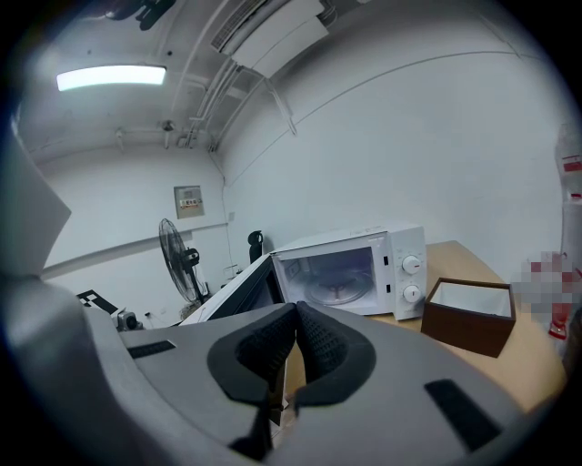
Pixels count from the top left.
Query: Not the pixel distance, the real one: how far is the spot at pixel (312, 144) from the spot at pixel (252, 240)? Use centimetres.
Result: About 130.8 cm apart.
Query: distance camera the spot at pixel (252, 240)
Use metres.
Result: 1.706 m or so.
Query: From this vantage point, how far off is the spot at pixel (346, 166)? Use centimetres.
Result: Roughly 110.3 cm from the viewpoint.
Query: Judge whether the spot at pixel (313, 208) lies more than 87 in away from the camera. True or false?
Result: false
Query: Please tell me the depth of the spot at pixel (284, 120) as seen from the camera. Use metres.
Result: I'd estimate 1.406 m.
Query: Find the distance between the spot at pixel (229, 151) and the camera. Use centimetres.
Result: Roughly 228.4 cm.
